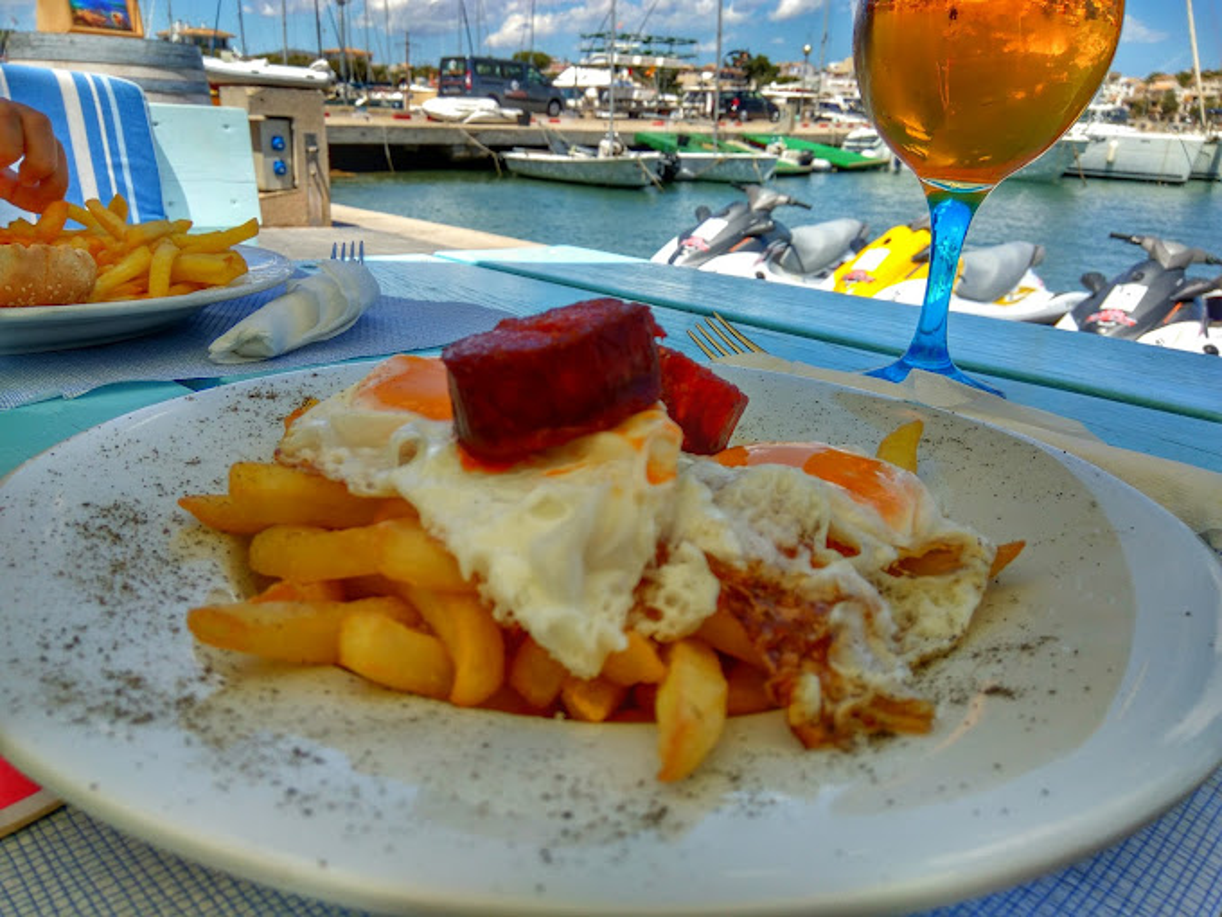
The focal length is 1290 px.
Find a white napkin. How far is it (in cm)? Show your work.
Location: (301, 313)
Edges: (212, 360), (372, 277)
Apparent size = √((372 - 212)² + (360 - 277)²) = 180 px
Actual size ≈ 8.5 cm
Distance from the camera = focal length × actual size / apparent size = 1290 × 8.5 / 180 = 60.9 cm
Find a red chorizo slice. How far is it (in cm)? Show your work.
Location: (552, 376)
Edges: (455, 412), (664, 333)
Apparent size = √((664 - 455)² + (412 - 333)²) = 223 px
Actual size ≈ 5.7 cm
Distance from the camera = focal length × actual size / apparent size = 1290 × 5.7 / 223 = 33.0 cm
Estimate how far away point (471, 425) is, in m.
0.325
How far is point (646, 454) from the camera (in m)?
0.324
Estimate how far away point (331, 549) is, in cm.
33.6
